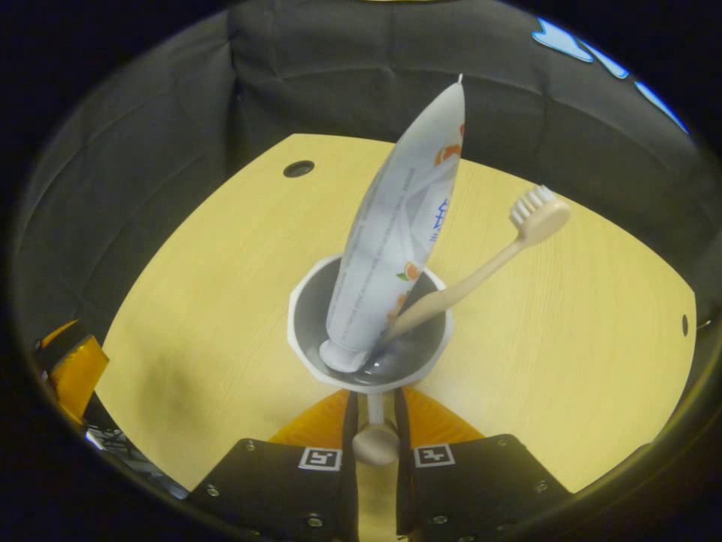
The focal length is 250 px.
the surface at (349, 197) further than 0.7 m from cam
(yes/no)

No

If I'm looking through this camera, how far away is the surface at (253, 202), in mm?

352 mm, roughly.

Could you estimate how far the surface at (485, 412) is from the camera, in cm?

Maybe 15.5 cm.

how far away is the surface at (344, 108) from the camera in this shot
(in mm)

Close to 459 mm.

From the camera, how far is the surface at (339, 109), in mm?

Roughly 472 mm from the viewpoint.

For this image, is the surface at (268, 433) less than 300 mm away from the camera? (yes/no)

Yes

